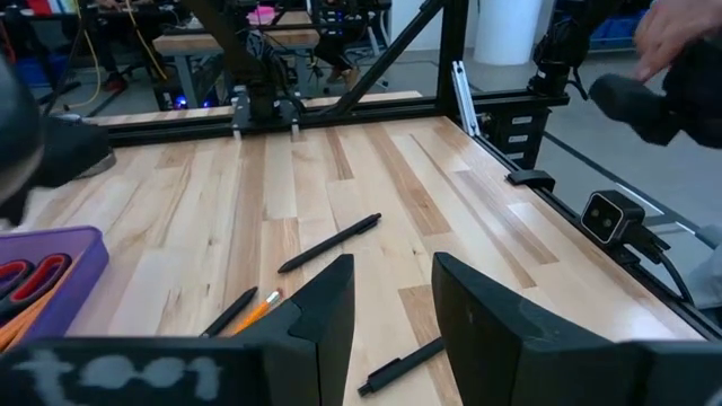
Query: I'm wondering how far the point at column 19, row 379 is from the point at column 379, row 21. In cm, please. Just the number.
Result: 339.3
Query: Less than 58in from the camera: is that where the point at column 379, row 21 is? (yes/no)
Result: No
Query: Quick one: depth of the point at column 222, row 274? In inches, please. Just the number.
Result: 14.8
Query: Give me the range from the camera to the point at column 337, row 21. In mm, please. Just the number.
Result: 2778
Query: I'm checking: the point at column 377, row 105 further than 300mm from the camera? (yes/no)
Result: Yes
